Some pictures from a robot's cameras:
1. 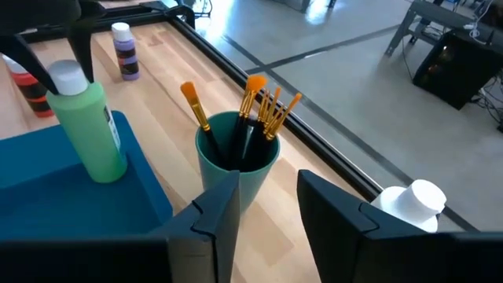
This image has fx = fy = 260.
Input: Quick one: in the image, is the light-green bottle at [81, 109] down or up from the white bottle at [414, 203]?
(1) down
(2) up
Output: (2)
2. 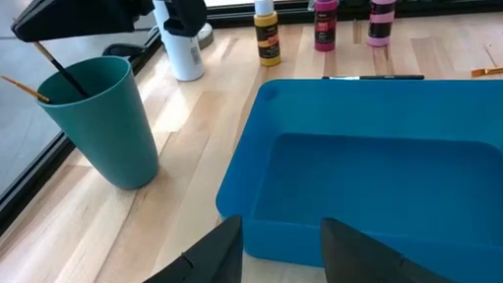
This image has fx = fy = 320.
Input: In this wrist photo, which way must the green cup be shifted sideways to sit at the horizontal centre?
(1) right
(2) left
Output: (1)
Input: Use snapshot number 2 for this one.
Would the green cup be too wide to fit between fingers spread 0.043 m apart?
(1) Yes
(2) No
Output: (1)
